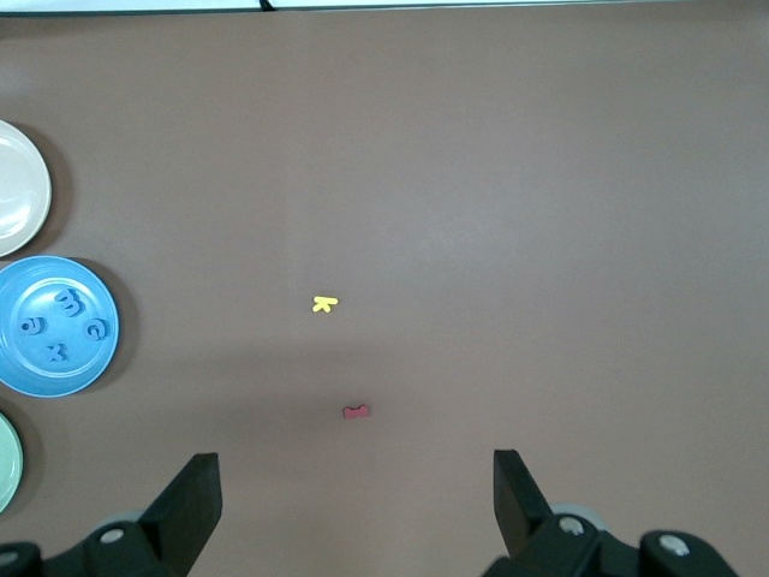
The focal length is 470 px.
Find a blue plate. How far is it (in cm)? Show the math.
Position in the image: (60, 327)
Endpoints: (59, 257), (59, 396)
Size in pixels = 396 − 257 = 139 px
Real size ≈ 19.4 cm
Distance from the camera = focal length × real size ÷ size in pixels = 470 × 19.4 ÷ 139 = 65.6 cm
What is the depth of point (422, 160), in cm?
66.4
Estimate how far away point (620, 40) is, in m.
0.66
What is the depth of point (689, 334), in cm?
67.5
